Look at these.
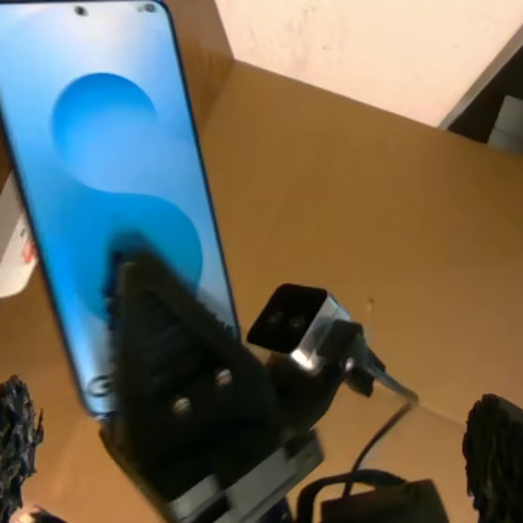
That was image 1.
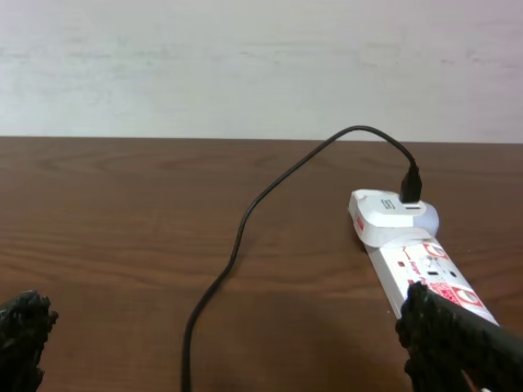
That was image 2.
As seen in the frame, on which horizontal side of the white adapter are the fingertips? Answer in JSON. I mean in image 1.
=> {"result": "right"}
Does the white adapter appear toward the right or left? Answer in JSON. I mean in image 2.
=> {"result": "right"}
